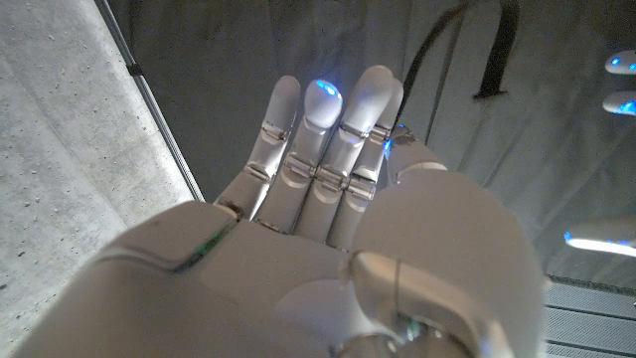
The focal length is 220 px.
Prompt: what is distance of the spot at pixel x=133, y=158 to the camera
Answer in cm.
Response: 63.7

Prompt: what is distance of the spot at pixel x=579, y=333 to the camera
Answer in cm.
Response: 112.0

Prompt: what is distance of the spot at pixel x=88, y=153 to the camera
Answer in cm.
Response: 53.1

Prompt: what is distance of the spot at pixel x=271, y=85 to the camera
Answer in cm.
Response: 54.3

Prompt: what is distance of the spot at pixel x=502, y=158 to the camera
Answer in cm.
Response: 54.5

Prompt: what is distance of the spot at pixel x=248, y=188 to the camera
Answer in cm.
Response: 11.1

